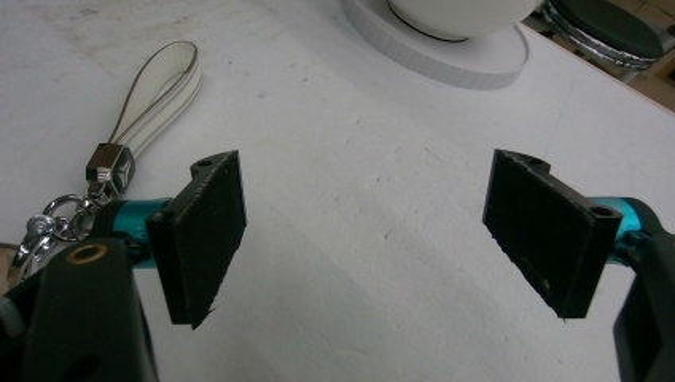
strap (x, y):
153,89
